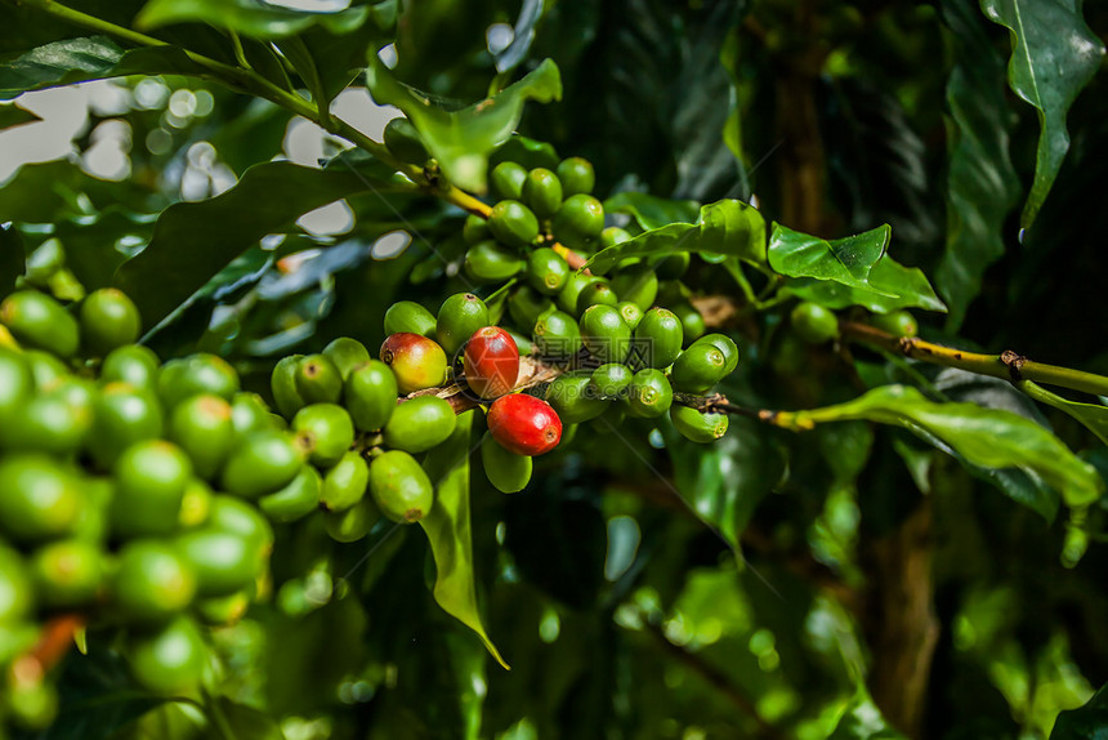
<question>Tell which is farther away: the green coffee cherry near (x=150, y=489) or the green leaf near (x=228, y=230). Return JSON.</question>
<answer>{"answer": "green leaf"}</answer>
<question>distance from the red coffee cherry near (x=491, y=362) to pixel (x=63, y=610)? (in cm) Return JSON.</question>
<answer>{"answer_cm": 9.7}</answer>
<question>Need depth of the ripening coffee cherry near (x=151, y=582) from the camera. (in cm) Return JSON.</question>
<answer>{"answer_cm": 14.0}</answer>
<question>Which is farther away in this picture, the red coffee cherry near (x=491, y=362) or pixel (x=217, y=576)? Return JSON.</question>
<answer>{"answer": "red coffee cherry near (x=491, y=362)"}</answer>
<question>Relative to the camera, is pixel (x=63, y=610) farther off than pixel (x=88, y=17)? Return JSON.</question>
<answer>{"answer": false}</answer>
